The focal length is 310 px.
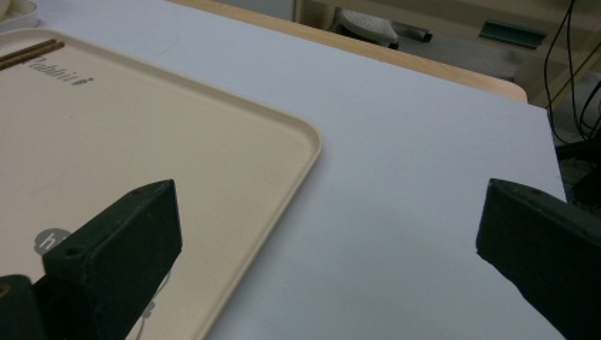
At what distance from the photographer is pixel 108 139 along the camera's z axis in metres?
0.25

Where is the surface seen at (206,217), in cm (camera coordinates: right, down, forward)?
(-6.3, 3.1, 20.8)

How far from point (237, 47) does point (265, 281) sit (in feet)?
0.99

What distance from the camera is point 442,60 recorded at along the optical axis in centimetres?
166.8

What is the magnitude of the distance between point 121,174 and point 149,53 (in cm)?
19.5

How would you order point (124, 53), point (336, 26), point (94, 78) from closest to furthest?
point (94, 78) → point (124, 53) → point (336, 26)

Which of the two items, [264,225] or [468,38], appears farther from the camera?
[468,38]

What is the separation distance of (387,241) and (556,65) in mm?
1357

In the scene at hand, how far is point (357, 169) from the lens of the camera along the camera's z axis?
0.26 m

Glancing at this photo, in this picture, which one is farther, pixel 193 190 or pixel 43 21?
pixel 43 21

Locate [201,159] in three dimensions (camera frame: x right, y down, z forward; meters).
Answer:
(-0.077, -0.009, 0.245)

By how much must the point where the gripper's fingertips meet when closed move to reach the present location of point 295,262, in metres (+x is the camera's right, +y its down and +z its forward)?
(-0.011, 0.050, 0.082)

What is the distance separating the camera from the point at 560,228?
0.07 meters

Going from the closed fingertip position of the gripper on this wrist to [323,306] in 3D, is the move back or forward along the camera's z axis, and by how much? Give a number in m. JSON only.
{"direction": "forward", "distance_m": 0.064}

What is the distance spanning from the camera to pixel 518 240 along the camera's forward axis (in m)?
0.08

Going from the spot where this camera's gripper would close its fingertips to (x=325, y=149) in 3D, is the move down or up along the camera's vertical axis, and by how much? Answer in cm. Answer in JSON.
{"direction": "up", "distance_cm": 2.7}

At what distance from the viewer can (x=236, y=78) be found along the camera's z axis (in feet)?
1.09

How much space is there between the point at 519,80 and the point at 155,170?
1758 millimetres

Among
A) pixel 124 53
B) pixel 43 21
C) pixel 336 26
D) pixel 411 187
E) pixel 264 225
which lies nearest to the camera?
pixel 264 225

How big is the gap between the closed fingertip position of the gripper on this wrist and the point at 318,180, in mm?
131

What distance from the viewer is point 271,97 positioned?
0.32 meters

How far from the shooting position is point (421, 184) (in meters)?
0.25

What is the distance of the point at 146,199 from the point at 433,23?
1.42 meters

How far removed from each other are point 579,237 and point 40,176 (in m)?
0.29

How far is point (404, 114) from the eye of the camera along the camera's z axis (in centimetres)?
31.5

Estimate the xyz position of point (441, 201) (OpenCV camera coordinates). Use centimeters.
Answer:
(11.1, 2.4, 23.9)

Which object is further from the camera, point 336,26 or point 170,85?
point 336,26
